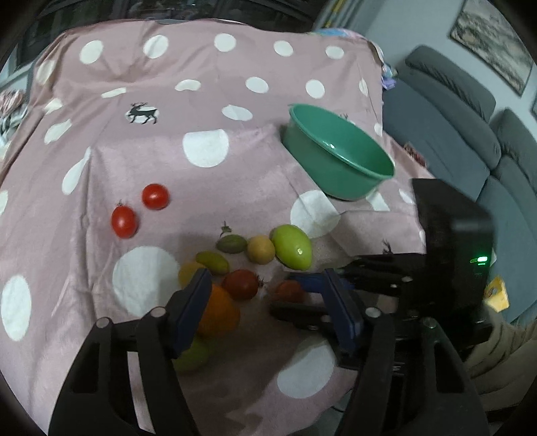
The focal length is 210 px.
Would a person carrying the green plastic bowl at (334, 168) over to the orange at (221, 318) have to move it toward the right or the left side of the photo?
Left.
to bring the yellow-green fruit at (261, 252) to the orange at (221, 318), closer to camera or farther from camera?
Closer.
Using the orange at (221, 318) as the origin, is the green plastic bowl at (334, 168) up or down along the image's vertical axis?
Up.
Moving the green plastic bowl at (334, 168) so it sits at the orange at (221, 318): farther from the camera, or closer to the camera?
Closer.
Looking from the yellow-green fruit at (261, 252) in the image, is the green plastic bowl at (334, 168) up or down?
Up.
Is the yellow-green fruit at (261, 252) narrow enough for the fingers, given they open to 4 cm? (Y/N)
Y.
